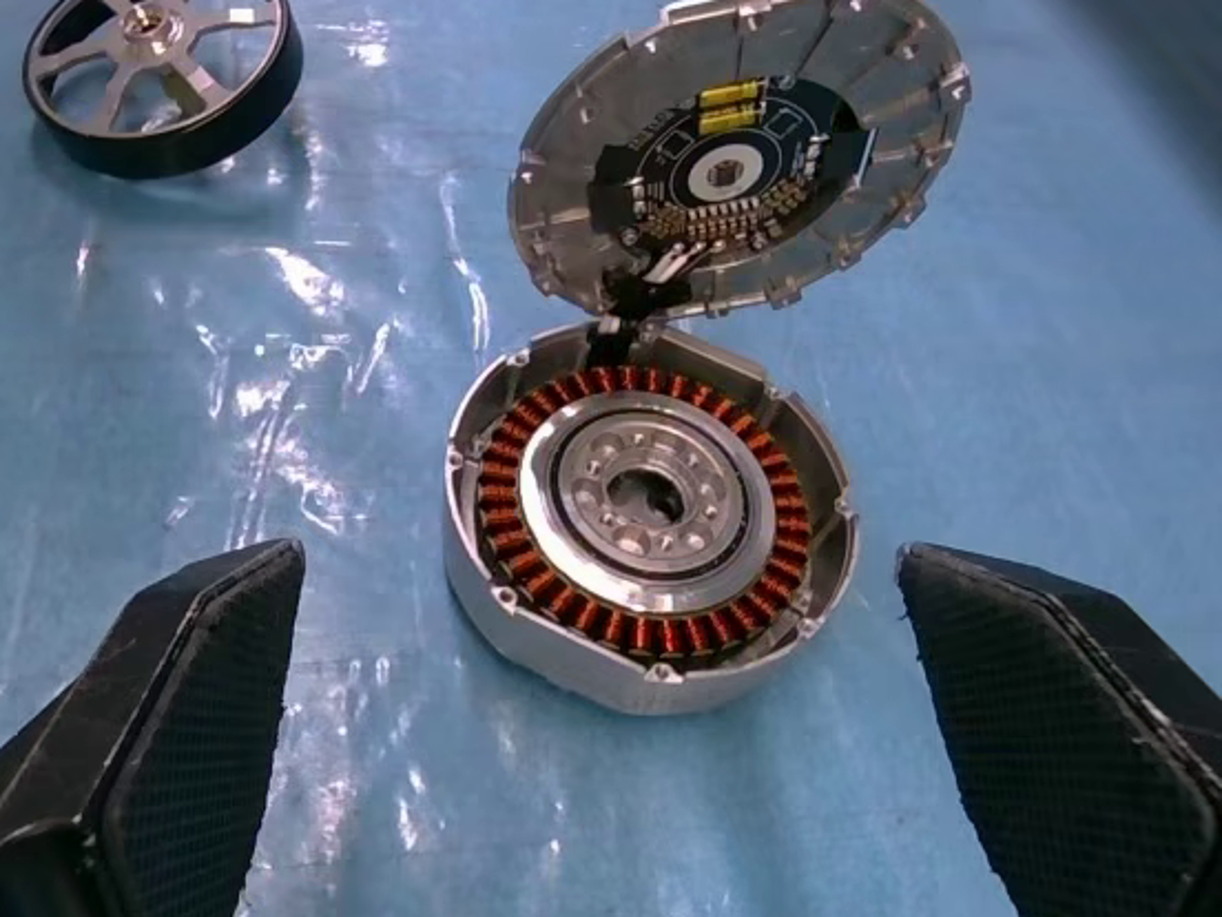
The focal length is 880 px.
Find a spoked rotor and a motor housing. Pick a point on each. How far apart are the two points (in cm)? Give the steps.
Spoked rotor: pixel (158, 56), depth ≈ 25.6 cm
Motor housing: pixel (647, 523), depth ≈ 19.2 cm
Difference across the image ≈ 19.2 cm
Depth difference = 25.6 − 19.2 = 6.4 cm
Total distance = √(difference across the image² + depth difference²) = √(19.2² + 6.4²) = 20.2 cm
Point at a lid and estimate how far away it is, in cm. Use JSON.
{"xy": [749, 145], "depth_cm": 16.5}
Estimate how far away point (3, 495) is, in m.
0.199
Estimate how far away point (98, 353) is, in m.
0.225
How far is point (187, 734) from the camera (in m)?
0.069
